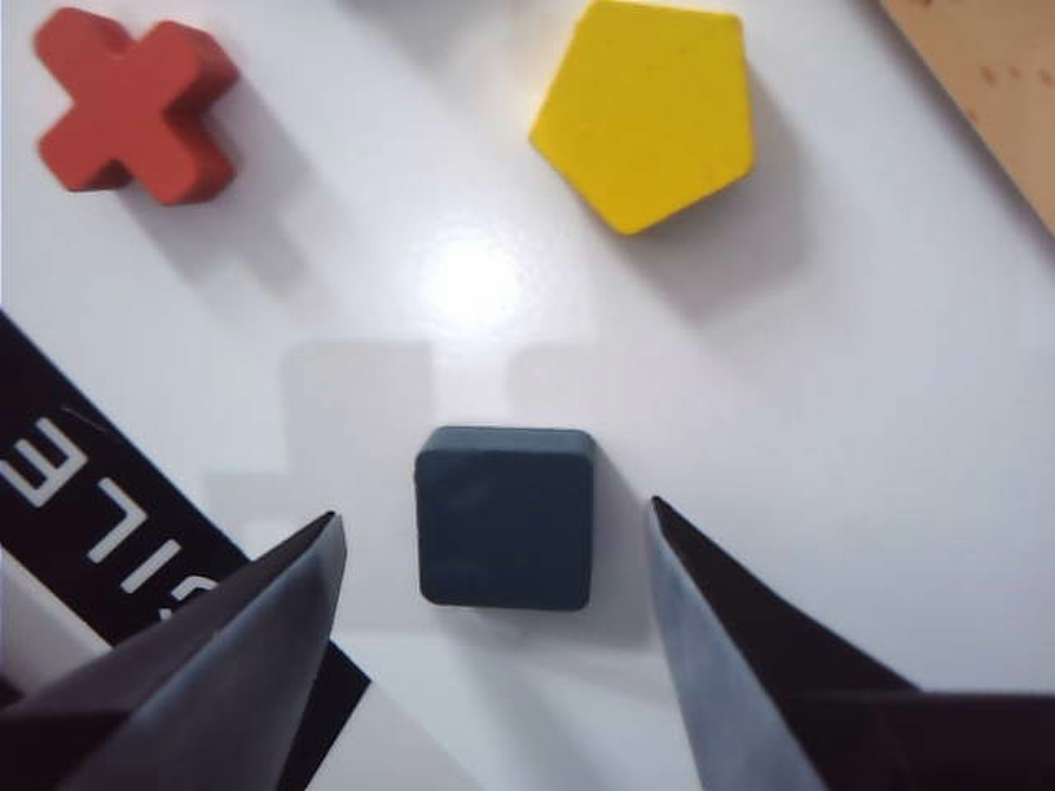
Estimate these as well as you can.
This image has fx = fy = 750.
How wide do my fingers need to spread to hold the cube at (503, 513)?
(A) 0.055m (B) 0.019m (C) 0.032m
(C) 0.032m
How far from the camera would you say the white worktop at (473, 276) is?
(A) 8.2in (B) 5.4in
(B) 5.4in
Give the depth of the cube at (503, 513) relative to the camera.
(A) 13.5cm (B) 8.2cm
(A) 13.5cm
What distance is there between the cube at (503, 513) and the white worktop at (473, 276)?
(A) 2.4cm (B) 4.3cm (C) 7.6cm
(B) 4.3cm
